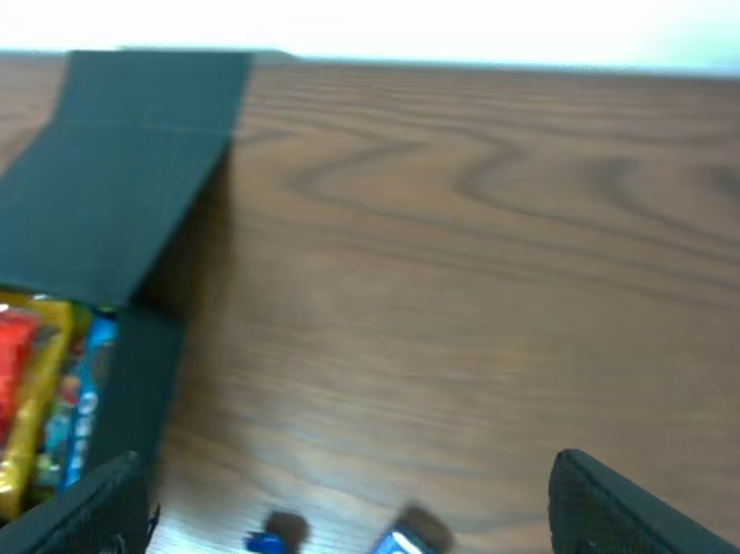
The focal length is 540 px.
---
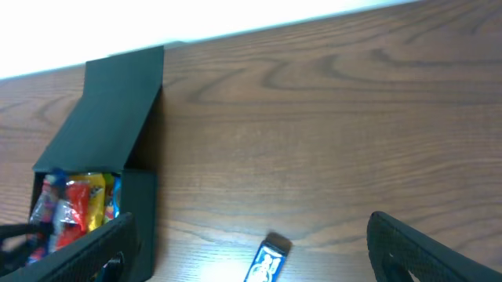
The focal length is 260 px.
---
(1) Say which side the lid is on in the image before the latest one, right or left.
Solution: left
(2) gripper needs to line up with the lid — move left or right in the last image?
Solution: left
